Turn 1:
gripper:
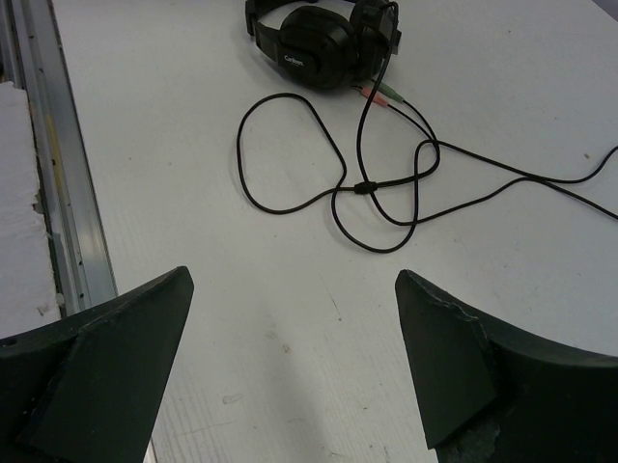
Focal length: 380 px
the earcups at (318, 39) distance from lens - 14 inches
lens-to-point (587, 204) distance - 15 inches
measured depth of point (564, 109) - 17 inches
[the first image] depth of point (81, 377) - 3 inches
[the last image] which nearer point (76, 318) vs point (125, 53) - Point (76, 318)
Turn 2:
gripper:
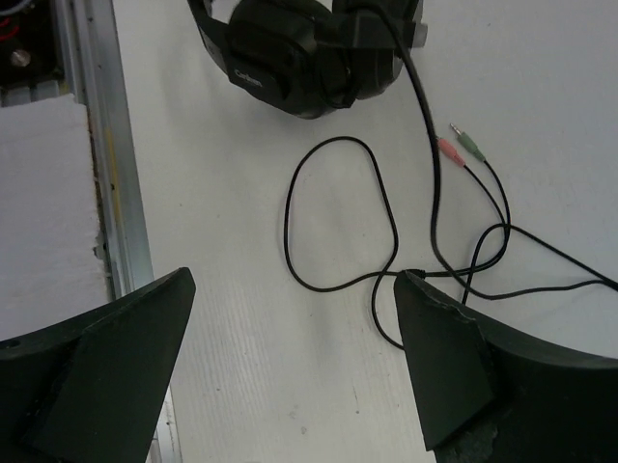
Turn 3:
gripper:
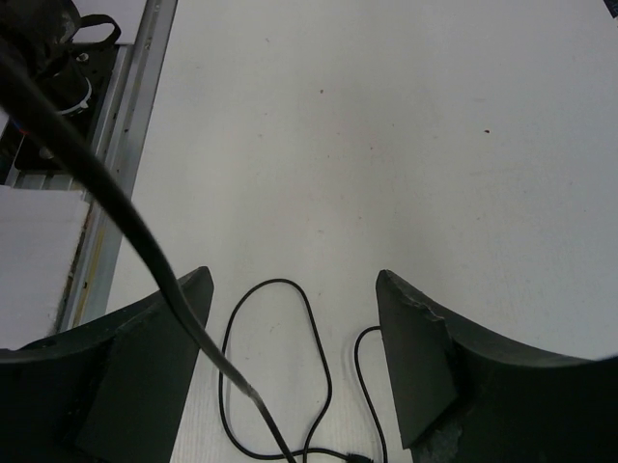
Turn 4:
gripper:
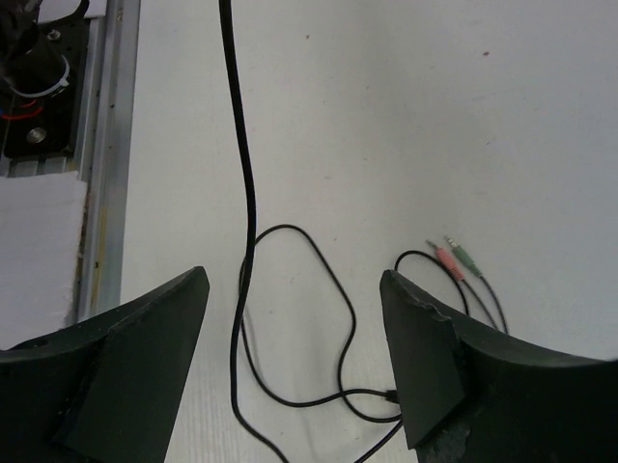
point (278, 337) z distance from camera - 13 inches
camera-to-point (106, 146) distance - 16 inches
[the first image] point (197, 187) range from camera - 14 inches
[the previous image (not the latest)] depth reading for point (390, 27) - 21 inches
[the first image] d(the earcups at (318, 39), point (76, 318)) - 14 inches
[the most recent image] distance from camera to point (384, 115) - 16 inches
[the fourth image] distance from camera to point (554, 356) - 3 inches
